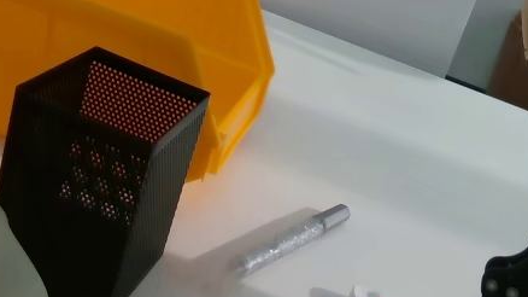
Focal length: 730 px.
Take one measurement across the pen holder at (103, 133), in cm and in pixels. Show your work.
Physical size ≈ 9.7 cm
Edge pixels: (2, 158), (174, 211)
Apparent size = √((174 − 2)² + (211 − 158)²) = 180 px
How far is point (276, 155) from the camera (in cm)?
57.3
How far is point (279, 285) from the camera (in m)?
0.437
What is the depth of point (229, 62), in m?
0.566
